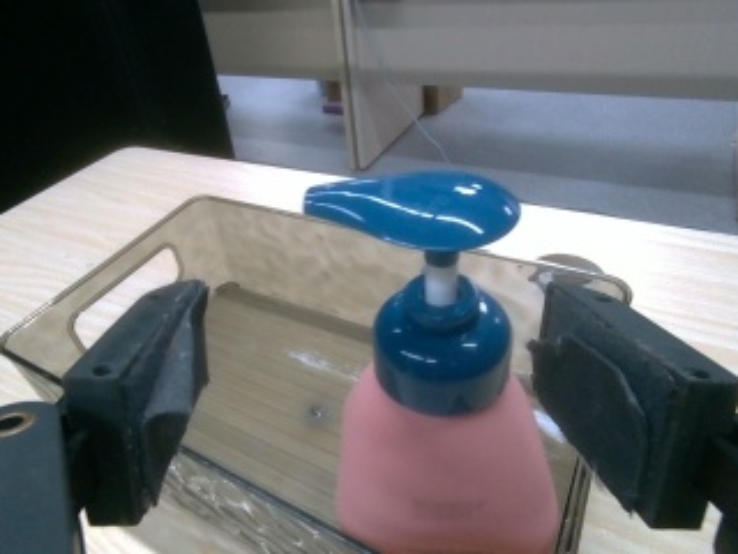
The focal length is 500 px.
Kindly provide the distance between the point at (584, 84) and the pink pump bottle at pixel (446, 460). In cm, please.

161.0 cm

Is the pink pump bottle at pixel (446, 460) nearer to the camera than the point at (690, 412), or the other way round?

The point at (690, 412)

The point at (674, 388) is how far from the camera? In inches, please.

2.8 in

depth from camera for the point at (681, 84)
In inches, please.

55.8 in

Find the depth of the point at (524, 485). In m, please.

0.148 m

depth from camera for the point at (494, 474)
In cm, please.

14.1 cm

